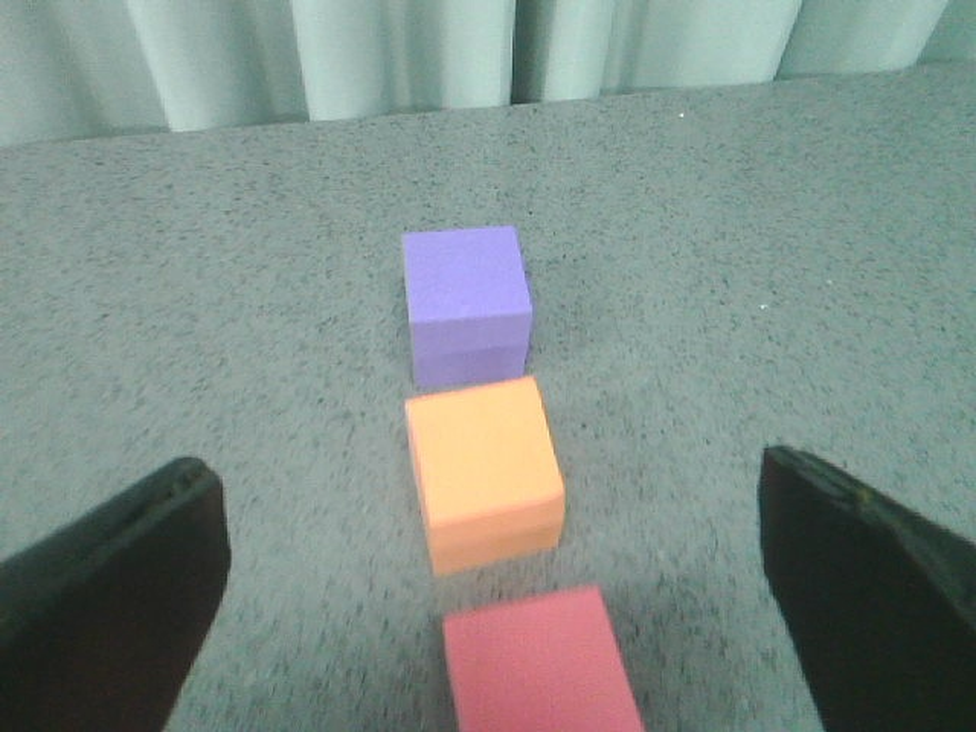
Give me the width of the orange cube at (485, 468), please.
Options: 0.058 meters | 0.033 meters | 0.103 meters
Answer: 0.058 meters
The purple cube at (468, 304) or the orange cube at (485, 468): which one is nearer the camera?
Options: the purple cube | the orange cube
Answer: the orange cube
